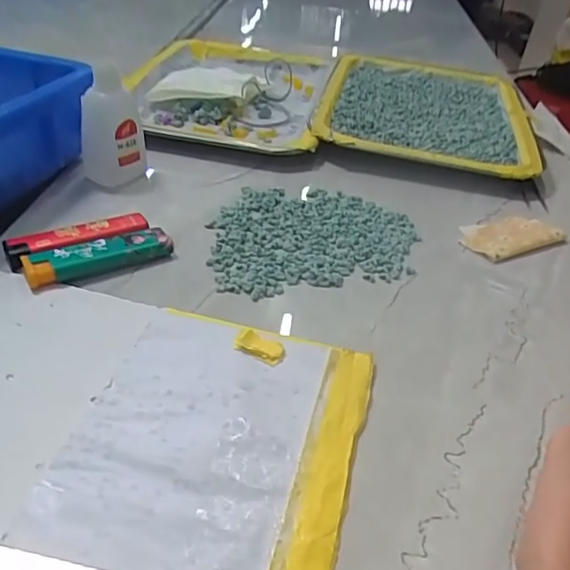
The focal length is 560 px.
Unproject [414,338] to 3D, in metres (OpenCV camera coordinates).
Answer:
(0.067, 0.028, 0.291)

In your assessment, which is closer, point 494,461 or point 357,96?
point 494,461

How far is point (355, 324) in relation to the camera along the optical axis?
29.5cm

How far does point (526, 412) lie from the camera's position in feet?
0.848

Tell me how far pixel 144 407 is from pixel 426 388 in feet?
0.423

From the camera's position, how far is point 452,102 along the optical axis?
597mm

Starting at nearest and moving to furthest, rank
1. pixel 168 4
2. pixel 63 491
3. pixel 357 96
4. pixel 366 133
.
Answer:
pixel 63 491 → pixel 366 133 → pixel 357 96 → pixel 168 4

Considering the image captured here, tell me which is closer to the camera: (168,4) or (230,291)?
(230,291)

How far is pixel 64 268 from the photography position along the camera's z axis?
294mm

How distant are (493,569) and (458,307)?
0.497 ft

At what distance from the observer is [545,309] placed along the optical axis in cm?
32.6

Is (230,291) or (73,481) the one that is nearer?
(73,481)

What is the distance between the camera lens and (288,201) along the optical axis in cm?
38.4

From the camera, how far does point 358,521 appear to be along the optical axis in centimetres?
20.6

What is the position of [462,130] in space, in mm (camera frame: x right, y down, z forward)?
(164, -143, 517)

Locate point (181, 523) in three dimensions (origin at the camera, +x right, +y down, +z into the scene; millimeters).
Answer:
(-36, 83, 195)

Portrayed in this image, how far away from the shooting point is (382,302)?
1.034ft

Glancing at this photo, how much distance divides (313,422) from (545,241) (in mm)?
236

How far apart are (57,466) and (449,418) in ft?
0.537

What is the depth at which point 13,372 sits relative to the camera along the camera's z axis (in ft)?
0.801

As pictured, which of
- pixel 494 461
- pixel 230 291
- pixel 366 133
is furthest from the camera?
pixel 366 133

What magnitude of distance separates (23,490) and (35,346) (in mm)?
77
